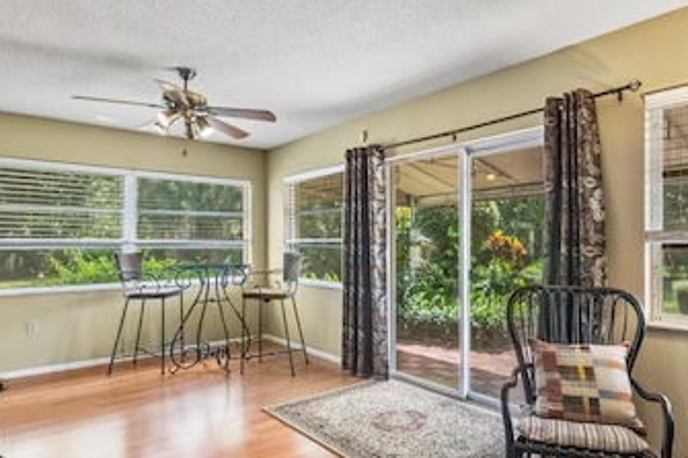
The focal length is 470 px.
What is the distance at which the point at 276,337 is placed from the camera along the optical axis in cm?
592

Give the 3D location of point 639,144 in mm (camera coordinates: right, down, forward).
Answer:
(1691, -473, 2557)

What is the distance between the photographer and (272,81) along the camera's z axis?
376 centimetres

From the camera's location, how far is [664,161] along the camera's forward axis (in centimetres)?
250

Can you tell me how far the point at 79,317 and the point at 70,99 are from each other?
2.12 metres

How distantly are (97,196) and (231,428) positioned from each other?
3119mm

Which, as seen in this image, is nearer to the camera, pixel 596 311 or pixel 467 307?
pixel 596 311

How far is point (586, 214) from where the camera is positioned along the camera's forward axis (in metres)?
2.64

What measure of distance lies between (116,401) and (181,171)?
2694mm

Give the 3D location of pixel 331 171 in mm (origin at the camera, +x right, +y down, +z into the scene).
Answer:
(-86, -600, 5156)

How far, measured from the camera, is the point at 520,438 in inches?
76.8

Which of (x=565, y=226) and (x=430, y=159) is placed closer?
(x=565, y=226)

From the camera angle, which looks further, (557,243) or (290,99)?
(290,99)

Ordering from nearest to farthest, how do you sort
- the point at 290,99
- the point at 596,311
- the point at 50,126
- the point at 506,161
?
the point at 596,311, the point at 506,161, the point at 290,99, the point at 50,126

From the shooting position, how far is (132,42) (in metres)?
3.13

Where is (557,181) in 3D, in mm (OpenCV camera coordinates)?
(1338, -286, 2828)

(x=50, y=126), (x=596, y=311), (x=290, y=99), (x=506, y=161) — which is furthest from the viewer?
(x=50, y=126)

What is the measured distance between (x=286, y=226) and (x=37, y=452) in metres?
3.43

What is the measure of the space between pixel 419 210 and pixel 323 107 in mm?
1291

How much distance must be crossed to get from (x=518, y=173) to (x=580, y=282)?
107 cm

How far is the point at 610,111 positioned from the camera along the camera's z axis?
2.70 m

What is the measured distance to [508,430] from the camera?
1.98 metres

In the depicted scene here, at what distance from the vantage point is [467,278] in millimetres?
3679
